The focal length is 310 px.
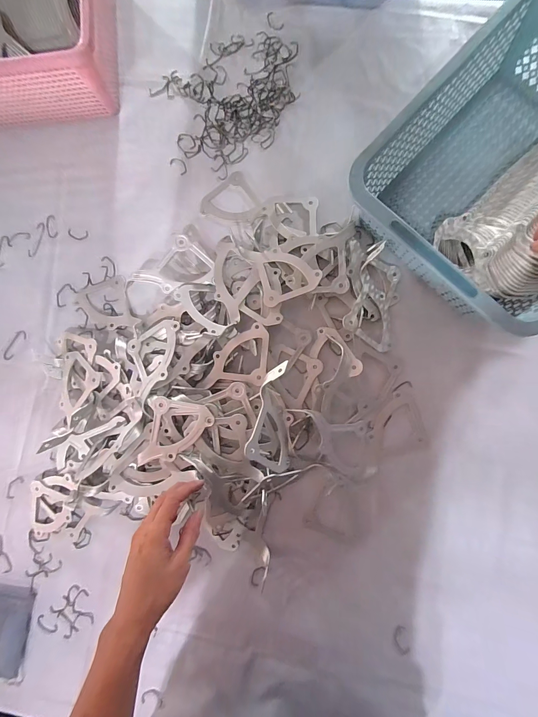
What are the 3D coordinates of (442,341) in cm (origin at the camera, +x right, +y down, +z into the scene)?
(26.6, -2.6, 47.9)

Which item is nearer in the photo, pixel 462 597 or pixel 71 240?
pixel 462 597

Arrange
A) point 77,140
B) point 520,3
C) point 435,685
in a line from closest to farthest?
1. point 520,3
2. point 435,685
3. point 77,140

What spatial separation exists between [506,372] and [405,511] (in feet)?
0.834

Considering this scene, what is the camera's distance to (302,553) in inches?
18.57

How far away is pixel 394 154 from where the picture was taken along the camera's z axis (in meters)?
0.417

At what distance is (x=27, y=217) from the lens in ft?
1.755

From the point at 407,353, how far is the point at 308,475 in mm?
241

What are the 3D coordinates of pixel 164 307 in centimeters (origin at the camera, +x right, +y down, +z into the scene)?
(-16.1, -7.9, 48.2)

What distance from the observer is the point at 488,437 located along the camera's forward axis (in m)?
0.459

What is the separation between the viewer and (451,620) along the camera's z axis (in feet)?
1.481

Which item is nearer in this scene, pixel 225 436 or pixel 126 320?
pixel 225 436

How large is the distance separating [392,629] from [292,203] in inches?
25.92

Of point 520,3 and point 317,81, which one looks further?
point 317,81

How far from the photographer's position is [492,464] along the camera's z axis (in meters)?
0.455

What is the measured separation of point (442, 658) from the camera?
1.471ft

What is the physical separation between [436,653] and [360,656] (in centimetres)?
10.7

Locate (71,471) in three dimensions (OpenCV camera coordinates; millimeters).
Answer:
(-303, 173, 479)

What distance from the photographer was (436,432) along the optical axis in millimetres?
467

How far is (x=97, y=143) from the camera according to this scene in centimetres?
52.4

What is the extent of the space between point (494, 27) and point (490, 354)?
404mm

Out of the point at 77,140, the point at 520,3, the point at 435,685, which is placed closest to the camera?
the point at 520,3

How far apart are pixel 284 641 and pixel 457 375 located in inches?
18.74
